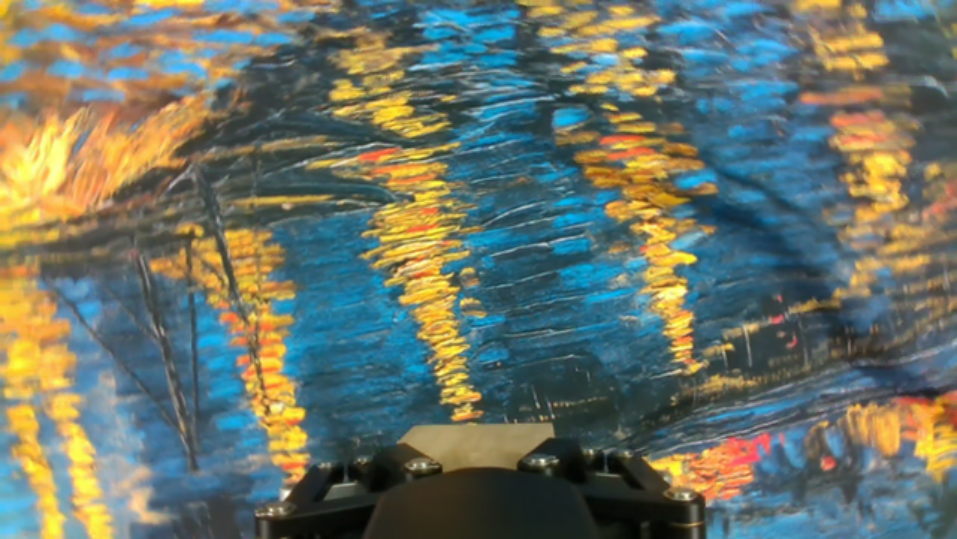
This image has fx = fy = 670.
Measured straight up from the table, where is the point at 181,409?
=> 0.000 m
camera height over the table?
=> 0.412 m
